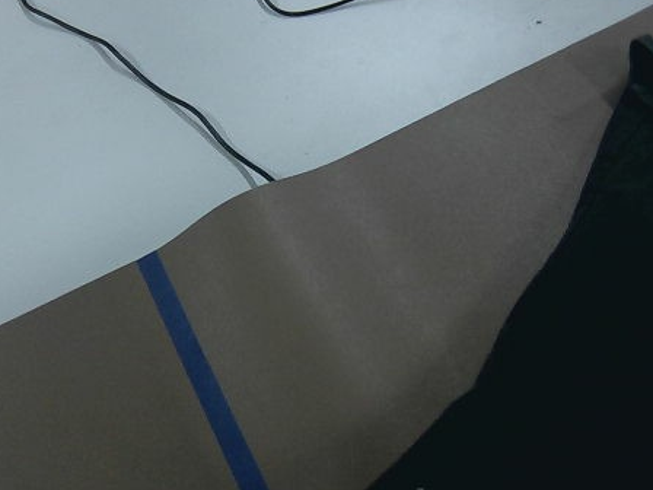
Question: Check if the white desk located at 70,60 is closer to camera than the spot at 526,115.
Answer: No

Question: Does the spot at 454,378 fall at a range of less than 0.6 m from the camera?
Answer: Yes

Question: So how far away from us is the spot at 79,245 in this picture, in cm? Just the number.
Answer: 43.3

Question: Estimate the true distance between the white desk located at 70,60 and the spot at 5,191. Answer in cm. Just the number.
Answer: 11.6

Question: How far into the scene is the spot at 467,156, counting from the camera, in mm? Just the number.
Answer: 322

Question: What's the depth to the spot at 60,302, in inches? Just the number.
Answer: 11.9

